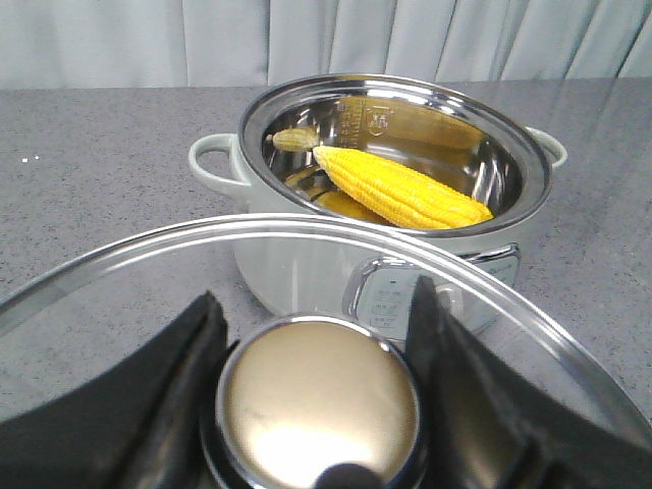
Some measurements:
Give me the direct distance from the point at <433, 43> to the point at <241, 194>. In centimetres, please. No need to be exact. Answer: 57 centimetres
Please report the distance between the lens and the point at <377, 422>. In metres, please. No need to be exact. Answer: Around 0.09 metres.
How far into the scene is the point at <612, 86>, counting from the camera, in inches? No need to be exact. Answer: Roughly 36 inches from the viewpoint.
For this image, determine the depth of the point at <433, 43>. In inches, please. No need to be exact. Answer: Its depth is about 31 inches.
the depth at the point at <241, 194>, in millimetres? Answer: About 342 millimetres.
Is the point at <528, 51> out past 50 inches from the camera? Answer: no
